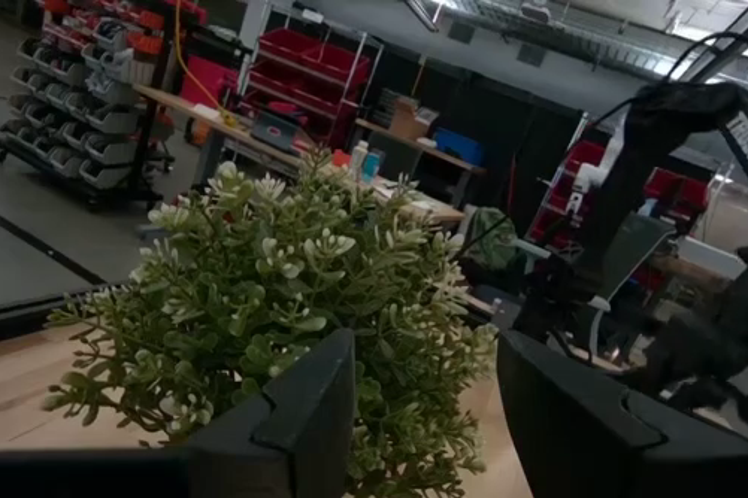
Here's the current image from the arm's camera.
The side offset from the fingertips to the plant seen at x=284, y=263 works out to 4.7 cm left.
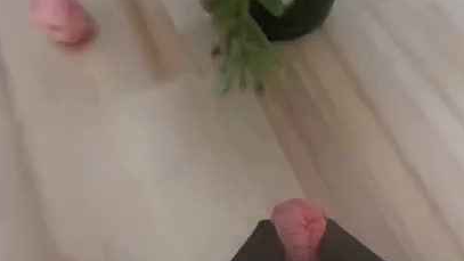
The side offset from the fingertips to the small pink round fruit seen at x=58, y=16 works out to 12.3 cm left.
